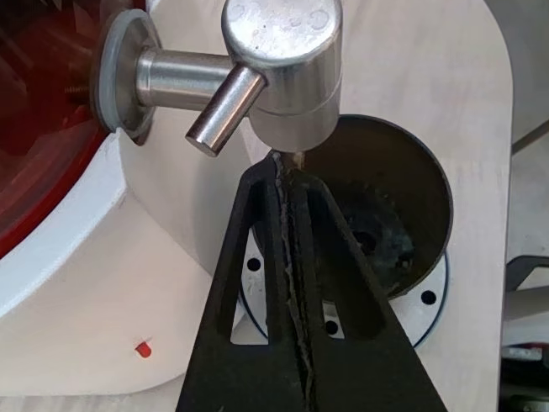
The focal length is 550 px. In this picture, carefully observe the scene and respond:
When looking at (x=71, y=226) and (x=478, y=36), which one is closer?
(x=71, y=226)

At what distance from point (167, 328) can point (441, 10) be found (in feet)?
1.071

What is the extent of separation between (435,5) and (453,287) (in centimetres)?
21.7

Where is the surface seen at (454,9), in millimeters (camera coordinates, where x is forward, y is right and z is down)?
(426, 135, -149)

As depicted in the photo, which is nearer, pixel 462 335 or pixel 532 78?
pixel 462 335

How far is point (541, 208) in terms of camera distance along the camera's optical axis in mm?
1132

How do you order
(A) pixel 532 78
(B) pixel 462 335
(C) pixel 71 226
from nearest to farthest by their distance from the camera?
(C) pixel 71 226 < (B) pixel 462 335 < (A) pixel 532 78

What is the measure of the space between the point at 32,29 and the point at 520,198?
1.166m

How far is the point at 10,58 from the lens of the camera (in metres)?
0.116

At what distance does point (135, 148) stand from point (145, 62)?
24mm

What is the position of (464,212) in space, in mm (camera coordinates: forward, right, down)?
(377, 126, 4)

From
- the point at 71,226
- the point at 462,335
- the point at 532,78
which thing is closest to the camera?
the point at 71,226

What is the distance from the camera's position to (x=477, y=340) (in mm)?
347

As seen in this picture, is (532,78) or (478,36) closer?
(478,36)

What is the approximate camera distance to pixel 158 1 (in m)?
0.161

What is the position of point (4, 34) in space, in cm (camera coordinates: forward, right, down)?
(11.4, -5.9, -3.7)

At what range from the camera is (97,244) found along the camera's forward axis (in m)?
0.139

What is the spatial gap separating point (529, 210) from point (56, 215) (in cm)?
114.3

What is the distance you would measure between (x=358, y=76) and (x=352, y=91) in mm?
13

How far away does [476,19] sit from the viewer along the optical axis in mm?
421

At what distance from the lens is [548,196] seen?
114.0cm

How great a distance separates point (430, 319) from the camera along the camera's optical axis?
0.310m

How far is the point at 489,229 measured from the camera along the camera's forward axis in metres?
0.370
